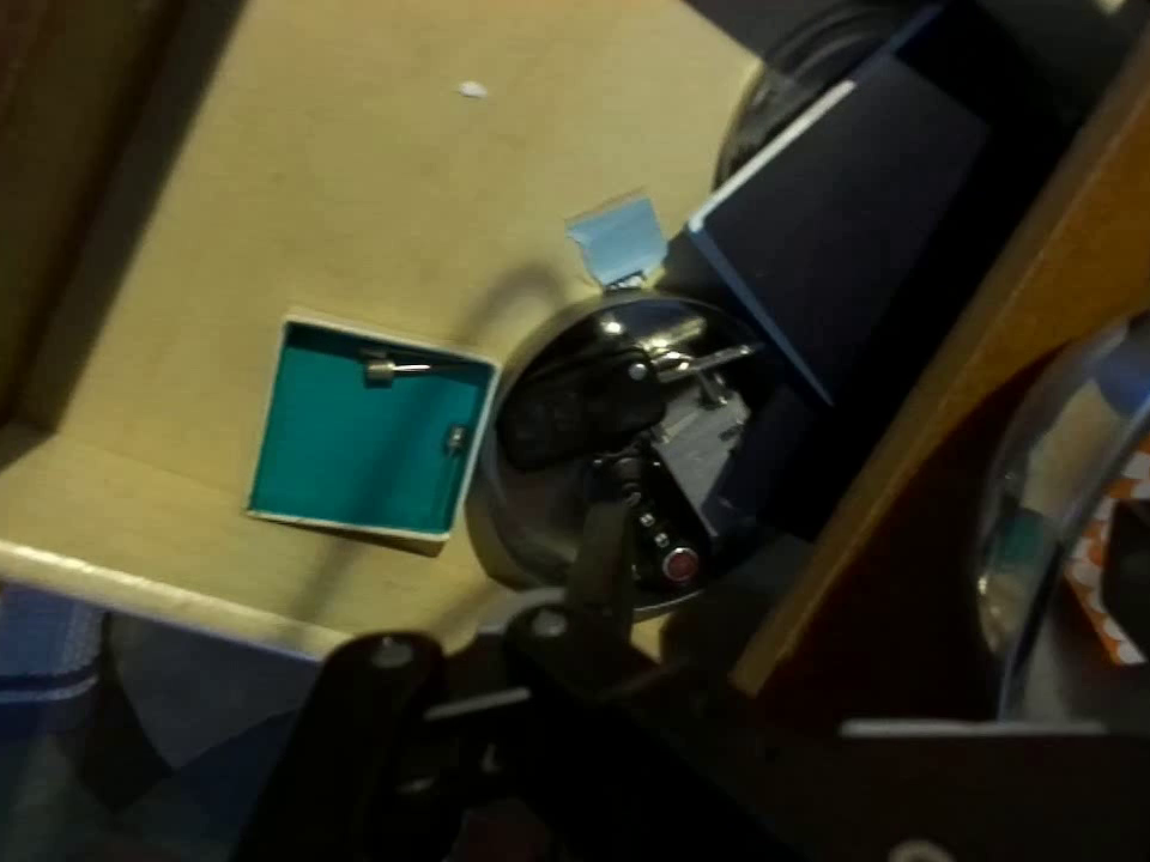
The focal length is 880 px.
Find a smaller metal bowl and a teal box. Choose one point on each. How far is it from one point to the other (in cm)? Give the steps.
Smaller metal bowl: at (508, 532), depth ~ 34.7 cm
Teal box: at (362, 438), depth ~ 31.4 cm
Offset across the image ~ 5.8 cm
Depth offset = 34.7 - 31.4 = 3.3 cm
Distance = sqrt(offset across the image**2 + depth offset**2) = sqrt(5.8**2 + 3.3**2) = 6.7 cm
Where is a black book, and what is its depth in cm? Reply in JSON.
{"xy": [843, 229], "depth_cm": 31.9}
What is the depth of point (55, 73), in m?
0.200
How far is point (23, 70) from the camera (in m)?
0.184
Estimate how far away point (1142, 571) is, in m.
0.146
